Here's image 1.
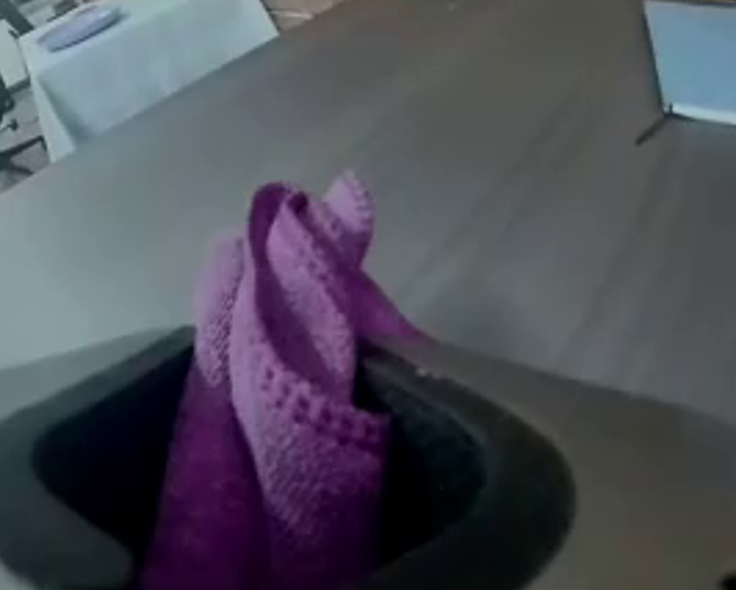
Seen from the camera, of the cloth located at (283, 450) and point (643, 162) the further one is point (643, 162).
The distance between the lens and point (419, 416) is three inches.
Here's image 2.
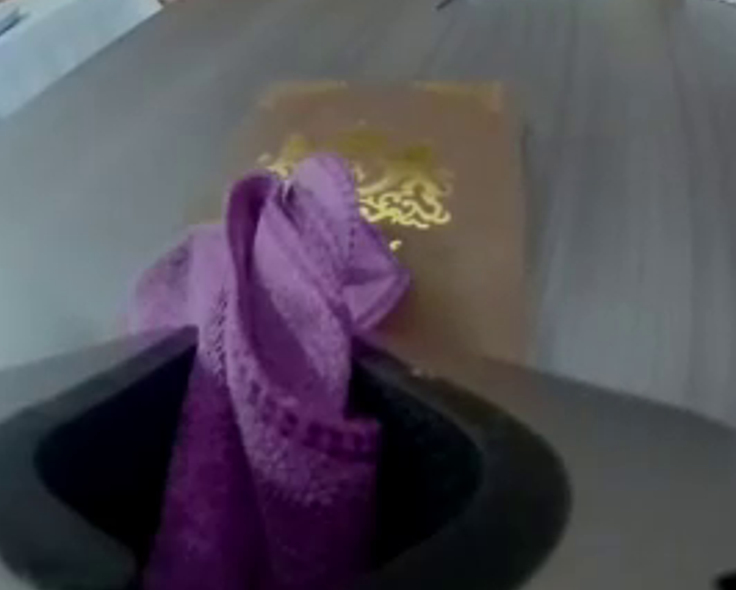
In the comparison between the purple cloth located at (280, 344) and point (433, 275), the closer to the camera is the purple cloth located at (280, 344).
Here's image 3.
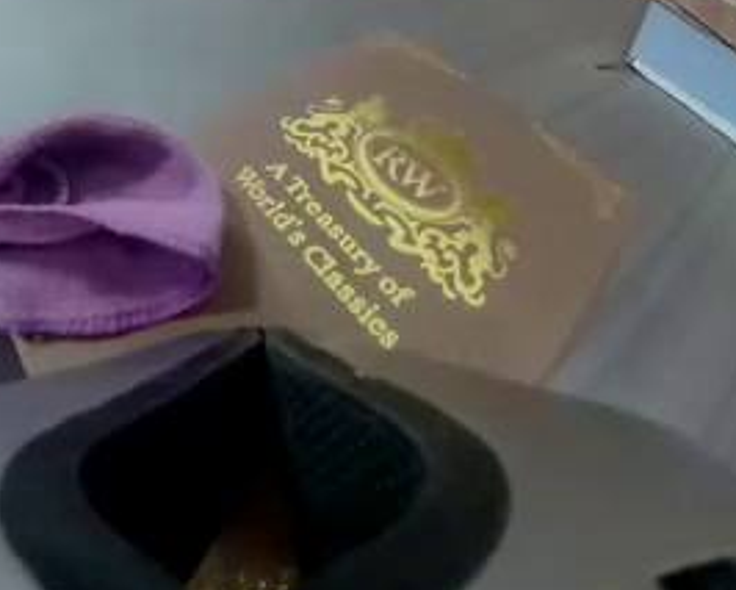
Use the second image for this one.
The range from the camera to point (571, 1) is thirteen inches.
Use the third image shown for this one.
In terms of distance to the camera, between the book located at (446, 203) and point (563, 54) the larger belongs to point (563, 54).
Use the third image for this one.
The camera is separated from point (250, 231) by five inches.
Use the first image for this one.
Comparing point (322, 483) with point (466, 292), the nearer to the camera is point (322, 483).
